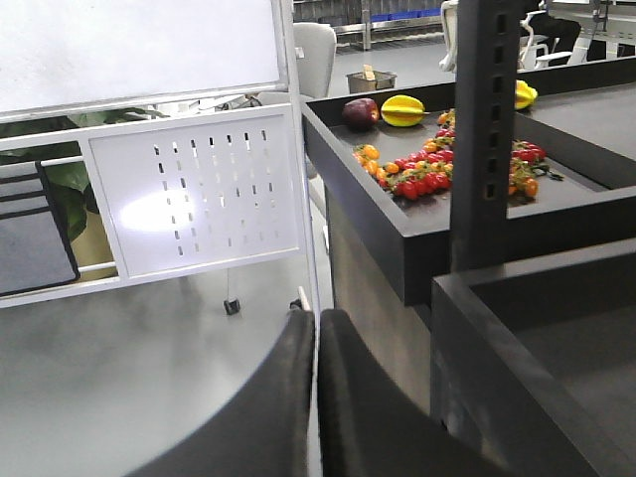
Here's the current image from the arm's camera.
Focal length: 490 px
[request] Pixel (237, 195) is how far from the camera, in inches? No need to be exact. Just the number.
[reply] 46
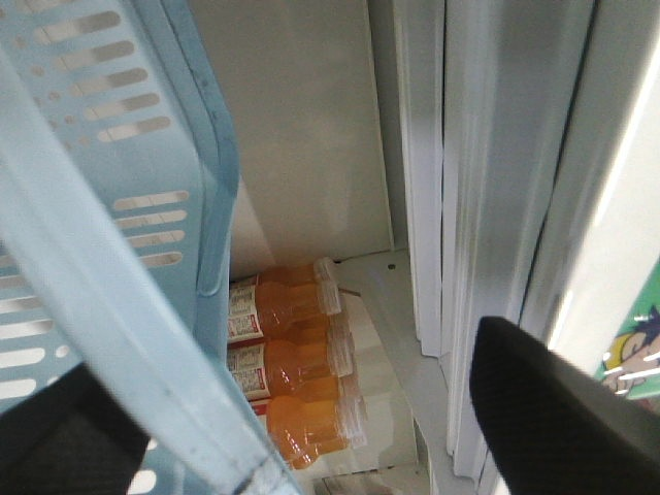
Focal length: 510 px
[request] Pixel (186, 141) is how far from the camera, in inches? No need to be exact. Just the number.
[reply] 13
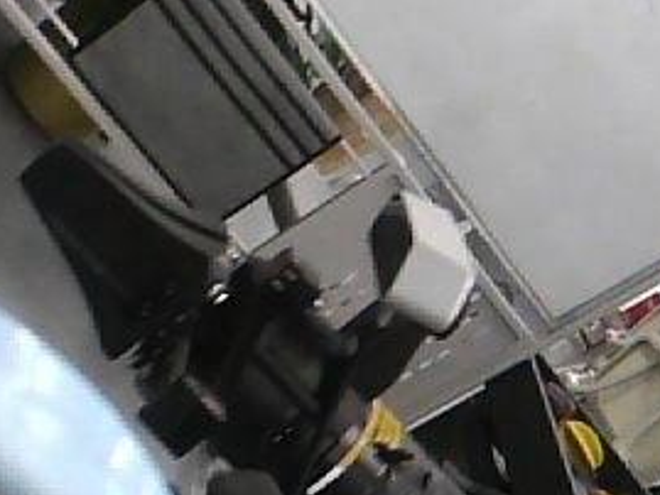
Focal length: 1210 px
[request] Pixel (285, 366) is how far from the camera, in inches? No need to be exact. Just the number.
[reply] 16
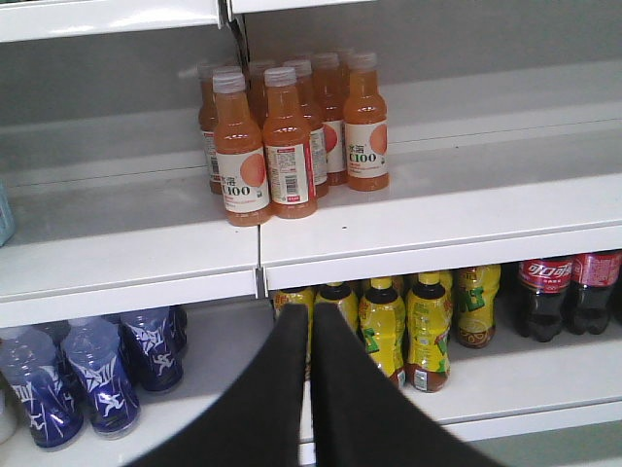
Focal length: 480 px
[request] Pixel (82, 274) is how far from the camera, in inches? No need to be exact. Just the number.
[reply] 23
